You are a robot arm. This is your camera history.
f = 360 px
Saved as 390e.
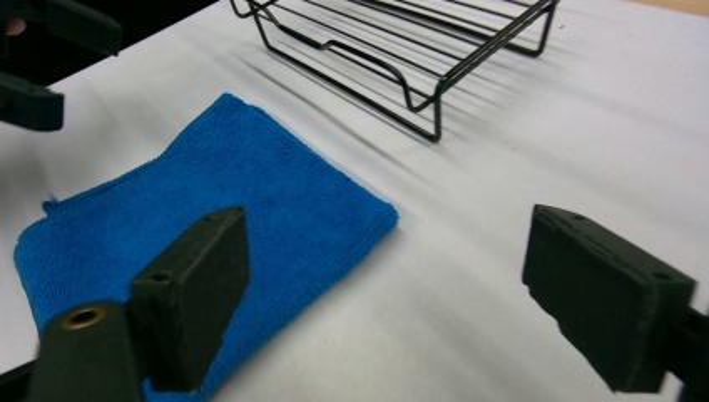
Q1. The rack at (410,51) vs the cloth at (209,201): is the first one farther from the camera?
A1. yes

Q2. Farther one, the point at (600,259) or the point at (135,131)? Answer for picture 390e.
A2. the point at (135,131)

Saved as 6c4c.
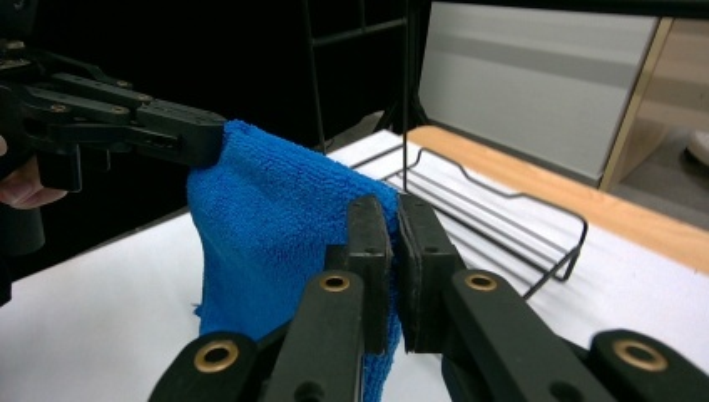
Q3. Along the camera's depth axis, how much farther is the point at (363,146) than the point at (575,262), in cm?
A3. around 24.9 centimetres

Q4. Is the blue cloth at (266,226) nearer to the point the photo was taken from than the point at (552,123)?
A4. yes

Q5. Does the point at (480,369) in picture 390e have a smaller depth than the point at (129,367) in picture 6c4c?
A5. yes

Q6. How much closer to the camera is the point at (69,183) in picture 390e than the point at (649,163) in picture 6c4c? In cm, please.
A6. 125.4 centimetres

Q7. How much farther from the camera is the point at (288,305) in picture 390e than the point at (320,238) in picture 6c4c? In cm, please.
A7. 2.9 centimetres

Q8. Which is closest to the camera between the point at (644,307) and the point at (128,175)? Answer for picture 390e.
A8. the point at (644,307)

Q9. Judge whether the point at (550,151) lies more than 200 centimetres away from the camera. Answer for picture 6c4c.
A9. no

